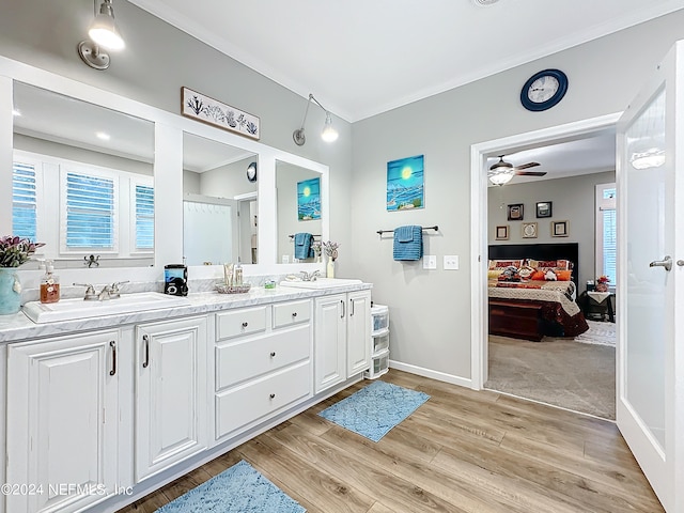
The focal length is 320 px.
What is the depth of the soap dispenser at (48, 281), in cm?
157.1
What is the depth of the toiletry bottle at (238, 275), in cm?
235.7
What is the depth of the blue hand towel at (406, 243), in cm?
307.6
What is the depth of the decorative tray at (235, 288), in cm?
220.3
